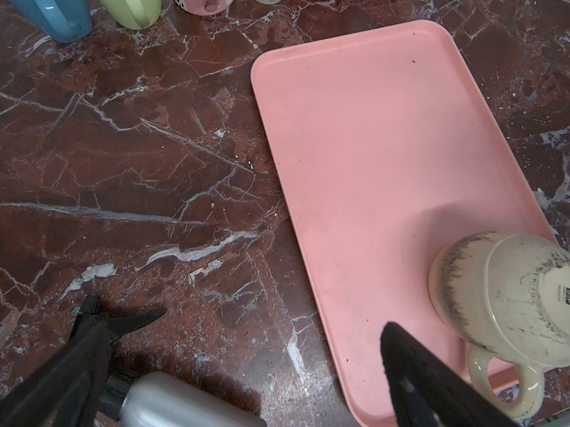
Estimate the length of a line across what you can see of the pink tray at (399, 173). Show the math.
Actual size ≈ 26.9 cm
Edge pixels: (300, 247), (525, 180)
Size in pixels = √((525 − 300)² + (247 − 180)²) = 235 px
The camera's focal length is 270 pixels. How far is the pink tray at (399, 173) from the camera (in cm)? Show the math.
Distance from the camera = focal length × actual size / size in pixels = 270 × 26.9 / 235 = 30.9 cm
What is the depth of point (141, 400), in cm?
21.1
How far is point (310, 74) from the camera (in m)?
0.333
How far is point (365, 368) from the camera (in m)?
0.256
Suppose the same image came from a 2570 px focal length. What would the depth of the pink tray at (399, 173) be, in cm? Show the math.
Distance from the camera = focal length × actual size / size in pixels = 2570 × 26.9 / 235 = 294.2 cm
